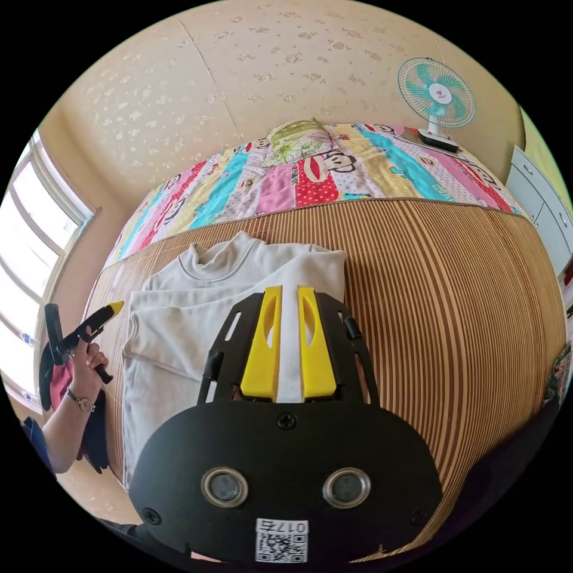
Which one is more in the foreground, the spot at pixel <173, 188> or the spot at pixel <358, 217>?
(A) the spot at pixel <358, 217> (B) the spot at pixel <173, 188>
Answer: (A) the spot at pixel <358, 217>
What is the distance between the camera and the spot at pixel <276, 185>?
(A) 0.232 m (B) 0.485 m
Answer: (B) 0.485 m
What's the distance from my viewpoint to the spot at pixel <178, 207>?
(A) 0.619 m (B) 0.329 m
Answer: (A) 0.619 m
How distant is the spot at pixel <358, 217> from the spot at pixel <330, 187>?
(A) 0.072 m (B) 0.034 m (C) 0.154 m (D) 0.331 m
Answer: (C) 0.154 m
